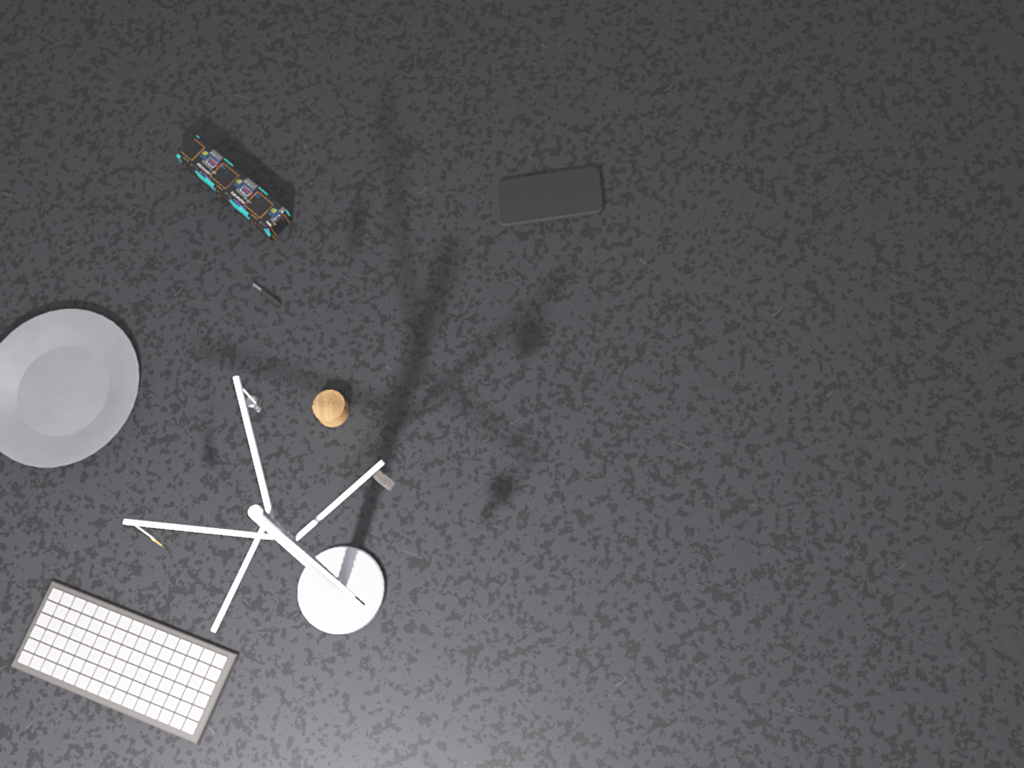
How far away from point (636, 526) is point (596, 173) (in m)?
0.54

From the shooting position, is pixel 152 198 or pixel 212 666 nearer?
pixel 212 666

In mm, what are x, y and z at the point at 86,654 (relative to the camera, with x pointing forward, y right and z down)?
(2326, -589, 375)

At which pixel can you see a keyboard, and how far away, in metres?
(125,662), 2.316 metres

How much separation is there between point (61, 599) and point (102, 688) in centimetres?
14.6

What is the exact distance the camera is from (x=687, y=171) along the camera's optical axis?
245.5 centimetres

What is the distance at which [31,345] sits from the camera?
8.257ft

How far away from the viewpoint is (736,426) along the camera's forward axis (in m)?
2.31

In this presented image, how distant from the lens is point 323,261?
2499 millimetres

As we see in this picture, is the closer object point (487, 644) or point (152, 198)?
point (487, 644)

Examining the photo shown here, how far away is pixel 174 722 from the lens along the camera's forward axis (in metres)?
2.27

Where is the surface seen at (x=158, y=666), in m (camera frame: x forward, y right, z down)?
(2.303, -0.485, 0.388)

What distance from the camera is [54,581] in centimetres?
237.7

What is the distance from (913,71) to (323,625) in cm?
116.4

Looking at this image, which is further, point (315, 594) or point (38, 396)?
point (38, 396)

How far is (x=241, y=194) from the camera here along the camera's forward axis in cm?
251.8

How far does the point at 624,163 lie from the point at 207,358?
67.8 cm

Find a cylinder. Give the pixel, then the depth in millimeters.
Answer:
[330,408], 2385 millimeters

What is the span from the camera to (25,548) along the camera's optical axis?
7.922 feet
